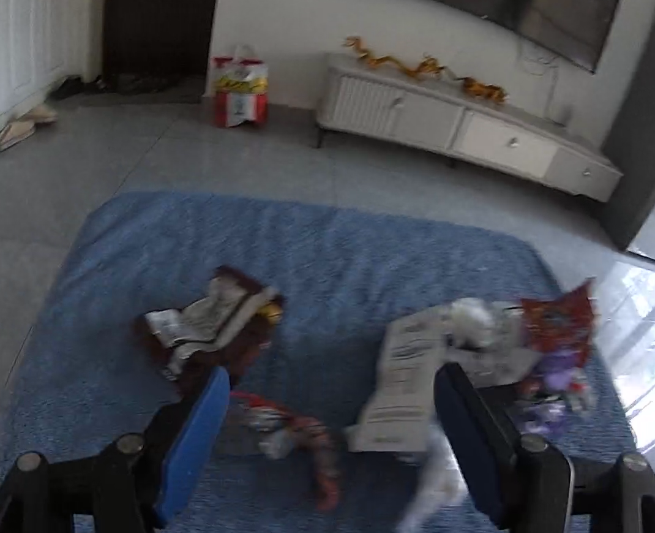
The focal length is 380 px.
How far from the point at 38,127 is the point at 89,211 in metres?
0.955

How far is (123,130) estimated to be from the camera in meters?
1.512

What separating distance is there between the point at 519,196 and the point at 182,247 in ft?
6.235

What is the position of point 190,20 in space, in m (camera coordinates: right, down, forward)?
(-0.873, -1.559, 1.902)

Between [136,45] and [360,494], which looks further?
[136,45]

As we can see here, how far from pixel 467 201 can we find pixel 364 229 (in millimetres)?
1330

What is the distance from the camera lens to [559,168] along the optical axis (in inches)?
67.65

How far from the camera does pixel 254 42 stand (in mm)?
1577

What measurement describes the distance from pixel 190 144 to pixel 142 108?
544 millimetres

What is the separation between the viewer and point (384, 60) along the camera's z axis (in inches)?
60.93

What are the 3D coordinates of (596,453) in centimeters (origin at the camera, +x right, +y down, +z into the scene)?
(26.9, 18.7, 27.0)

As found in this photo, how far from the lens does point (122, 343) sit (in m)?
0.274

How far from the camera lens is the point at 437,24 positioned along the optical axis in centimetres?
148.8

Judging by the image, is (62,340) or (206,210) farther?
(206,210)

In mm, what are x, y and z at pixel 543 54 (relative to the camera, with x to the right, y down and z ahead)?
(1162, -1151, 1549)

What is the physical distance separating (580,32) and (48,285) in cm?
257.0

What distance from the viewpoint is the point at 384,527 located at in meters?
0.212

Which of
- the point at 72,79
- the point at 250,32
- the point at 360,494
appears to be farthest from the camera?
the point at 72,79

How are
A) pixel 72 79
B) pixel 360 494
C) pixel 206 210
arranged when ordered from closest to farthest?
pixel 360 494
pixel 206 210
pixel 72 79

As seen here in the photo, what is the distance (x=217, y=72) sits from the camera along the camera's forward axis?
1.577 metres

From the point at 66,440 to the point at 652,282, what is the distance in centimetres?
250.2

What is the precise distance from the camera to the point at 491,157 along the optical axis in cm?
169.6
